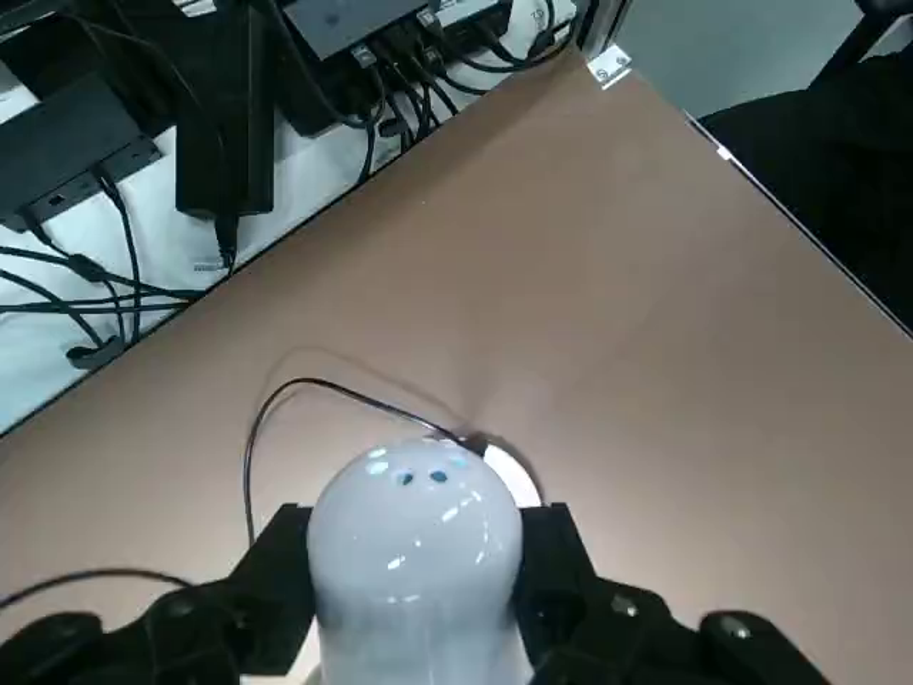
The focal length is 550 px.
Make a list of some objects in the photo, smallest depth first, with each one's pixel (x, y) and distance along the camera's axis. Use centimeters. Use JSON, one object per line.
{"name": "black cable", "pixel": [22, 595], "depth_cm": 43.4}
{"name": "black cable", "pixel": [66, 307], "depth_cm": 44.9}
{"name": "black power adapter", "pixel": [226, 119], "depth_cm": 49.3}
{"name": "black cable", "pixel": [393, 410], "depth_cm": 49.4}
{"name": "black cable", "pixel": [107, 186], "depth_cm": 52.5}
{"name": "black cable", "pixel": [435, 33], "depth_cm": 54.2}
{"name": "black cable", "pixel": [407, 136], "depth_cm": 56.3}

